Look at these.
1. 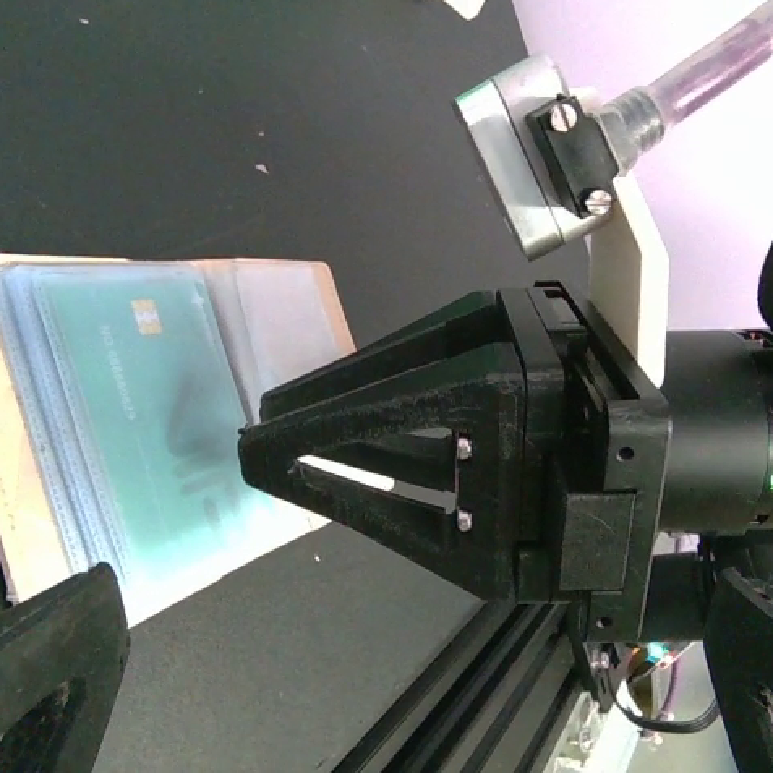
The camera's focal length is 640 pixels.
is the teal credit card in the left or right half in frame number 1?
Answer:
left
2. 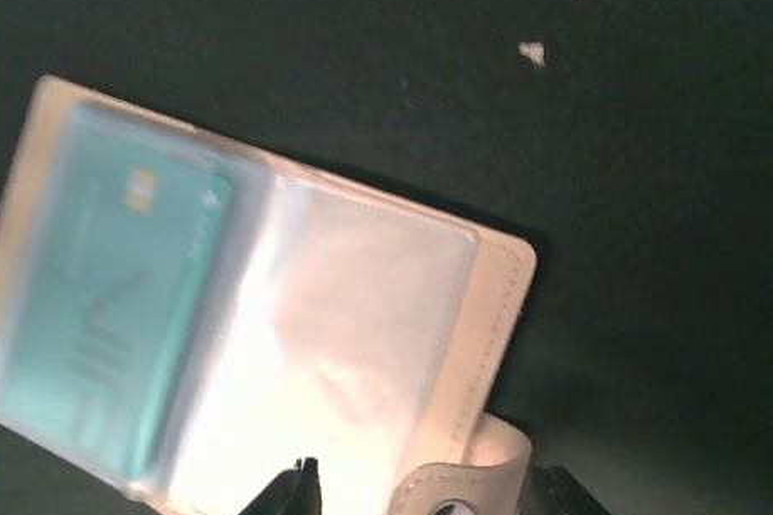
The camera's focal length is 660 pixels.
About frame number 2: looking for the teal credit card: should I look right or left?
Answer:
left
